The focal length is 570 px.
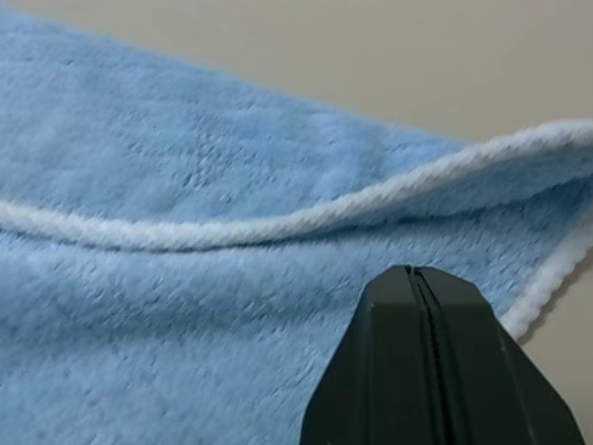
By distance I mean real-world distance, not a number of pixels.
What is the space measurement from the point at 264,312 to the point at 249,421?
24 millimetres

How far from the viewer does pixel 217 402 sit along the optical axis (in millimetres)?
114

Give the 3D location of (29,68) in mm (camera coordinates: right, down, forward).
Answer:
(-90, -52, 200)

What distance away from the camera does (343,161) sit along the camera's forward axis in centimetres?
15.7

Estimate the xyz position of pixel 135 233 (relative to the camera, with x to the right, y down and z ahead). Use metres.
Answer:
(-0.039, 0.003, 0.143)

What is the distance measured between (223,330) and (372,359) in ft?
0.21

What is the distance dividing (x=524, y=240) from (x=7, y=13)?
0.665 ft

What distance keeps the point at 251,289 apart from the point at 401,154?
0.06 meters

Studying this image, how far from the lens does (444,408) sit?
0.203 ft

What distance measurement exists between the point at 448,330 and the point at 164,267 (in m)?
0.08

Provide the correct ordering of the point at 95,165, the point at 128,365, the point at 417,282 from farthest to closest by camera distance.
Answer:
the point at 95,165 → the point at 128,365 → the point at 417,282

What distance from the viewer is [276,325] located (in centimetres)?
12.5

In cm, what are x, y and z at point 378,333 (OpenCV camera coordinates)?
(1.0, 1.4, 6.9)

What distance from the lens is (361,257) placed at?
13.2cm

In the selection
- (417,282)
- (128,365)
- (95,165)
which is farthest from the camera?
(95,165)

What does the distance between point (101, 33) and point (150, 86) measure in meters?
0.04

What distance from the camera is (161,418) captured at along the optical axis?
11.2cm

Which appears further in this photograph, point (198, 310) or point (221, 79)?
point (221, 79)

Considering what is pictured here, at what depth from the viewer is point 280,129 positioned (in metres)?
0.17

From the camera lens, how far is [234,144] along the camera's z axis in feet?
0.55

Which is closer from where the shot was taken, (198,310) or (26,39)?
(198,310)

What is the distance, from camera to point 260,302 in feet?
0.41

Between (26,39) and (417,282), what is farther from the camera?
(26,39)
